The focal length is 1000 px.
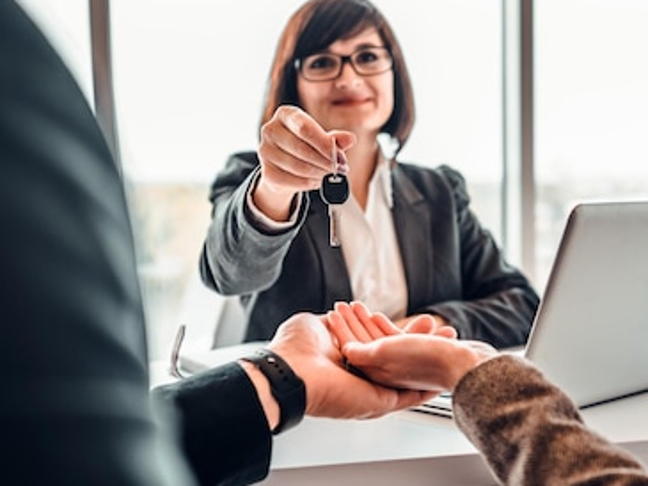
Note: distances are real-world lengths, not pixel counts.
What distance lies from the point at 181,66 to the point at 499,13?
86 centimetres

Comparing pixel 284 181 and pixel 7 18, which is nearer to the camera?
pixel 7 18

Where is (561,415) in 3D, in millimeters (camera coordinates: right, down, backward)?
(195, 142, -806)

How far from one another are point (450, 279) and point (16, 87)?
156cm

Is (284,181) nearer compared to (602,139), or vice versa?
(284,181)

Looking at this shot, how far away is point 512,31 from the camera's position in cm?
265

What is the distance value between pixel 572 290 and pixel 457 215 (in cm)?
84

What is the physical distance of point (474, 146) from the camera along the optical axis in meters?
2.72

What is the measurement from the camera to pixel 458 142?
8.89 ft

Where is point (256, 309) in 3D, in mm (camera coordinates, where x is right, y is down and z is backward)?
(-122, 122, -1840)

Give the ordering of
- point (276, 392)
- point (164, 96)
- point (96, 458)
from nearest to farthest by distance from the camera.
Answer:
1. point (96, 458)
2. point (276, 392)
3. point (164, 96)

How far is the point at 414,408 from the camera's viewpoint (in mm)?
1313

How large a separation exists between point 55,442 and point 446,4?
2.40 metres

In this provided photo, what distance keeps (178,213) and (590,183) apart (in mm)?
1145

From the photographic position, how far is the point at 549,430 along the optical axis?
78 cm

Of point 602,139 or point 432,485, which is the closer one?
point 432,485

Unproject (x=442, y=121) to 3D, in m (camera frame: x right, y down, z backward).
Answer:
(0.32, -0.33, -2.70)

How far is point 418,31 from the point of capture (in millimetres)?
2660

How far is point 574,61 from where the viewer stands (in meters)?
2.72

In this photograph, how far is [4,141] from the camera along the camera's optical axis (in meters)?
0.43

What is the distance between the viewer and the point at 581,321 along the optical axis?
1.24 m

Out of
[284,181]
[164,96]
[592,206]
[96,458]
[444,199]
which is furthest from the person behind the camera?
[164,96]

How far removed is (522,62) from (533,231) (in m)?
0.44
